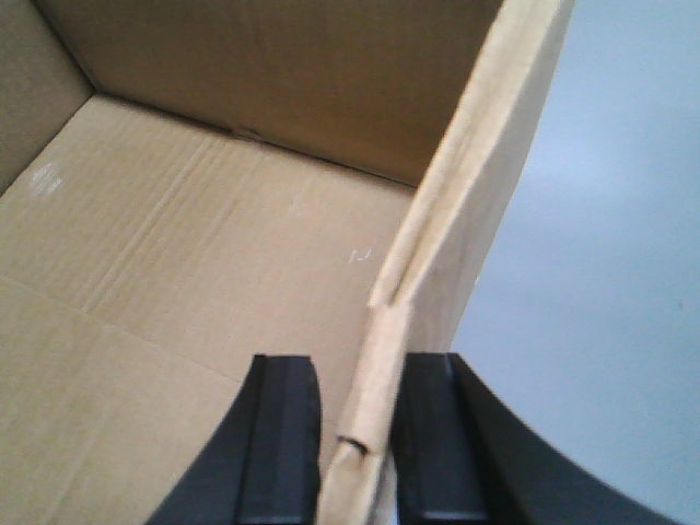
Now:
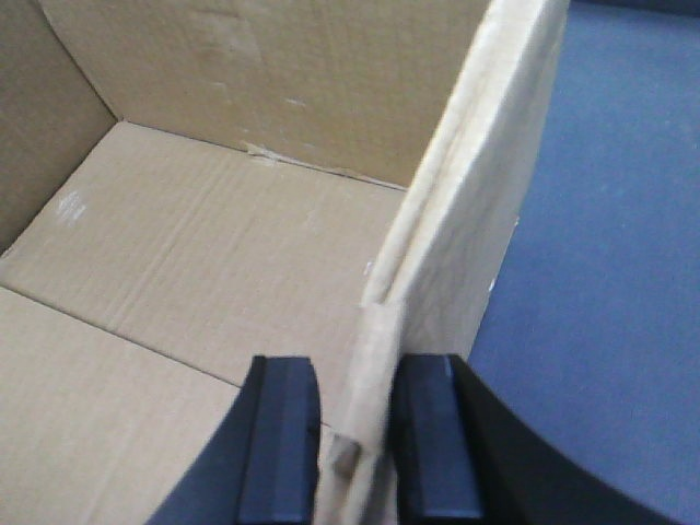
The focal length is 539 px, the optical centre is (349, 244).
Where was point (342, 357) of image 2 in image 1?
[323, 347]
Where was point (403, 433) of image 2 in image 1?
on the gripper
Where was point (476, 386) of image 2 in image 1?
on the gripper
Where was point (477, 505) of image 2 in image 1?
on the gripper
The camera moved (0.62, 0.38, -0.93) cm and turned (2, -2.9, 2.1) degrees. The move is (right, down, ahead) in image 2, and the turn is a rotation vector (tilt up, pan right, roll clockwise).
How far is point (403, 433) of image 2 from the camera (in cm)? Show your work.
In image 1: it moves with the camera, so can't triangulate
Depth by eye ≈ 9.1 cm
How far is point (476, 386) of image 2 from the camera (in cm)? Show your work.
In image 1: it moves with the camera, so can't triangulate
Depth by eye ≈ 9.6 cm
